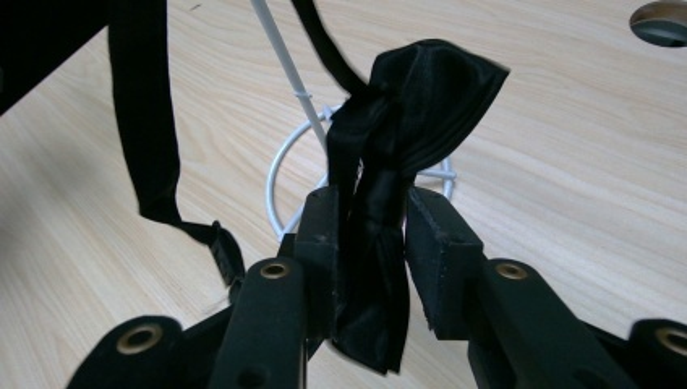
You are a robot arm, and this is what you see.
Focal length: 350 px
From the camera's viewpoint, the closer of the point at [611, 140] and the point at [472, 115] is the point at [472, 115].
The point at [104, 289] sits 27.0 cm from the camera.
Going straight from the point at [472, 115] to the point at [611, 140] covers 19.7 cm.
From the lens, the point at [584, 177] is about 22.0 cm away.
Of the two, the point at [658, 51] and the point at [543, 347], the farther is the point at [658, 51].
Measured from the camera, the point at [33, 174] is 35.6 cm away.
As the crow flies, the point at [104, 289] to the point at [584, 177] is 35.0 cm.
